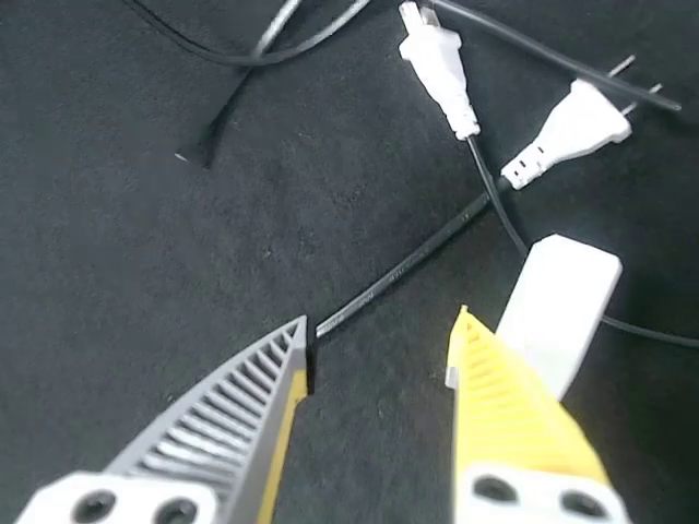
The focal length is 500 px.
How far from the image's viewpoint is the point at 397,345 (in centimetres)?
18.3

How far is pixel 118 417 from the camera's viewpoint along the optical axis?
21.4 cm

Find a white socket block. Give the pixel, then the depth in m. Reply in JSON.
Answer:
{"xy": [560, 295], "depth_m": 0.154}

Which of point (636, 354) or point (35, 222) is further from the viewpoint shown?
point (35, 222)

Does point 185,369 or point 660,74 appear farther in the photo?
point 185,369

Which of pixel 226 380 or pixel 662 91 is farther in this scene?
pixel 662 91

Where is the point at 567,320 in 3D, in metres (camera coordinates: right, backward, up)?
(0.070, -0.152, -0.020)

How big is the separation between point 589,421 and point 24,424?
23.6 centimetres

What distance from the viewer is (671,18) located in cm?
16.9

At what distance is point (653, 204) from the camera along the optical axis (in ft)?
0.540

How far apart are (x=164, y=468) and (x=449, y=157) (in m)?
0.145

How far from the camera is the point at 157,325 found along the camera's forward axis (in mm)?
214

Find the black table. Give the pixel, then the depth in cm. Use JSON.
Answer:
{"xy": [131, 217], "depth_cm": 22.3}

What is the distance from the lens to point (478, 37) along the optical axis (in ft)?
0.615

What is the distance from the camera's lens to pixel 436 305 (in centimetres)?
18.1

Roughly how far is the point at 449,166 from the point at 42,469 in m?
0.221

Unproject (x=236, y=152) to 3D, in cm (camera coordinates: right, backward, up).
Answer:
(-4.3, -21.2, 4.4)

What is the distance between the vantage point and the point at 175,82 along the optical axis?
224 mm

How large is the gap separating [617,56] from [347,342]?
0.139 metres
